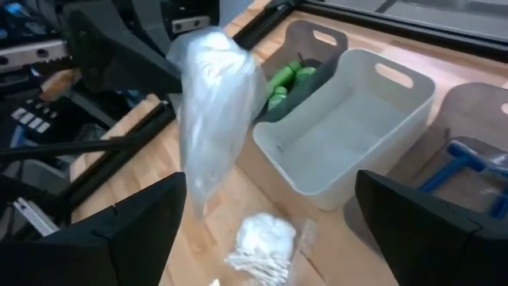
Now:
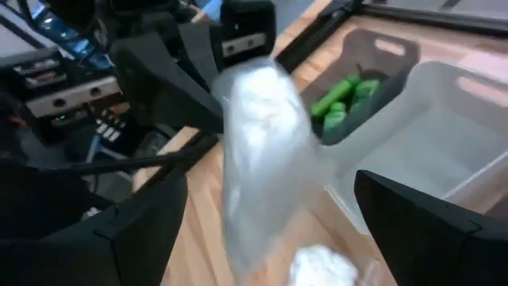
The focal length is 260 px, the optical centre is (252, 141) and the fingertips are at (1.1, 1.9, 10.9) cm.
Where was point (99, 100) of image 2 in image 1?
[45, 63]
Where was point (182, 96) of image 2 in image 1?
[138, 59]
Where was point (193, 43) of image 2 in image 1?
[145, 14]
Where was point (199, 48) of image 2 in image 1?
[152, 19]
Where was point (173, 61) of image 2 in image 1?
[127, 30]
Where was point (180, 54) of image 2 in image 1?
[133, 26]
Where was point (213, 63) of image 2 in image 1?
[165, 34]
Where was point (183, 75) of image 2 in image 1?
[138, 42]
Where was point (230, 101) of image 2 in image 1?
[188, 63]
